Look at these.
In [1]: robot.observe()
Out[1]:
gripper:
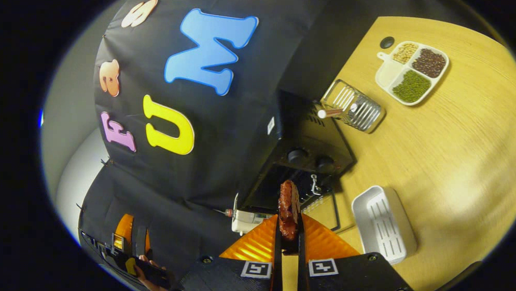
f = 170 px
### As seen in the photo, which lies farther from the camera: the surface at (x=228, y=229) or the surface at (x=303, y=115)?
the surface at (x=228, y=229)

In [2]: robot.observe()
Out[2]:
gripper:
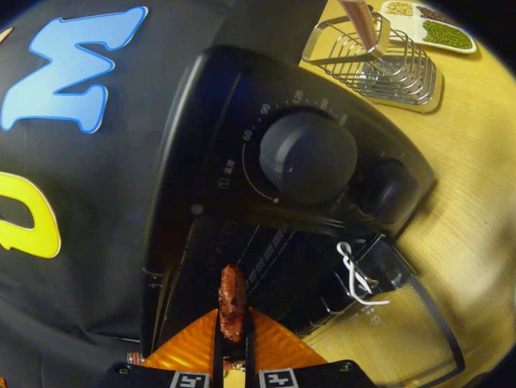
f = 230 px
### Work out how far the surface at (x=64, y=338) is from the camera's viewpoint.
16.9 inches

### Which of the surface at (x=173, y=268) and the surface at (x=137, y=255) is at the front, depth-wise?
the surface at (x=173, y=268)

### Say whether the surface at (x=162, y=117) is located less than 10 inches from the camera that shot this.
no

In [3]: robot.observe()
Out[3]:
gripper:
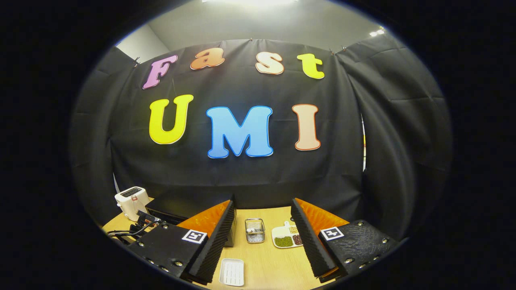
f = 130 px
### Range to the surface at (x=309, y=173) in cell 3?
26.8 inches

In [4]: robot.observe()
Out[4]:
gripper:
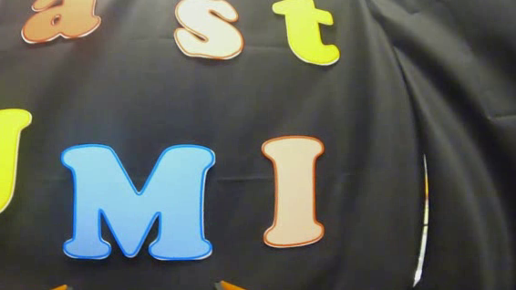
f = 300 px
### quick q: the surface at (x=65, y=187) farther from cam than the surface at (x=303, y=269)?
no

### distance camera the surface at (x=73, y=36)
22.6 inches

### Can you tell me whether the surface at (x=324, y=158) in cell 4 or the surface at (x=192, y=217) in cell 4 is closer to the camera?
the surface at (x=192, y=217) in cell 4

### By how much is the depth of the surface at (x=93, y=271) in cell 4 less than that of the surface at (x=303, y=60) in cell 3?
5.9 inches

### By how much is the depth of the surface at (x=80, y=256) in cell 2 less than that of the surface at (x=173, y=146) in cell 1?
13.6 inches

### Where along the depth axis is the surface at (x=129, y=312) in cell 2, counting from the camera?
20.8 inches

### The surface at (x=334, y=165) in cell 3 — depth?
26.9 inches

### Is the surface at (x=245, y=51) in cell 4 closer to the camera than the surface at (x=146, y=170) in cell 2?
no

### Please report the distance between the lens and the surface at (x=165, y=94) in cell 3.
21.9 inches

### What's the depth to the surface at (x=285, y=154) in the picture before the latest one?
26.1 inches

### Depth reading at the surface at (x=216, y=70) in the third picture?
23.3 inches

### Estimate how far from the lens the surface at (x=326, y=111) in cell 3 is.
26.7 inches

